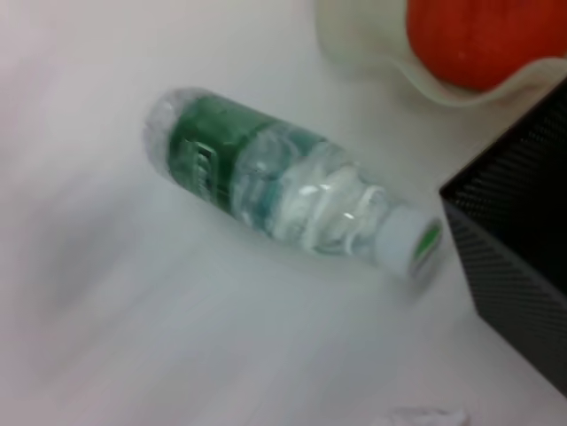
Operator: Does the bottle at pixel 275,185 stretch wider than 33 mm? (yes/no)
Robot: yes
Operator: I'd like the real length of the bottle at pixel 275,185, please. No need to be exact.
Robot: Estimated 179 mm.
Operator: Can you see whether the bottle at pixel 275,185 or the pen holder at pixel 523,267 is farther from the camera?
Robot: I'd go with the bottle.
